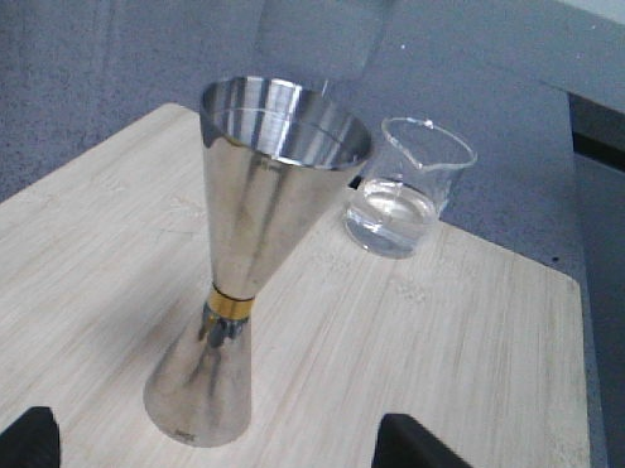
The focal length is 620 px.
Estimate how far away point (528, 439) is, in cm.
25.6
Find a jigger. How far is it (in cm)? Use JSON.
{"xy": [273, 173], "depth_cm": 14.8}
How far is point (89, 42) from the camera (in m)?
0.51
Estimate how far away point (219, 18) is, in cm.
63.7
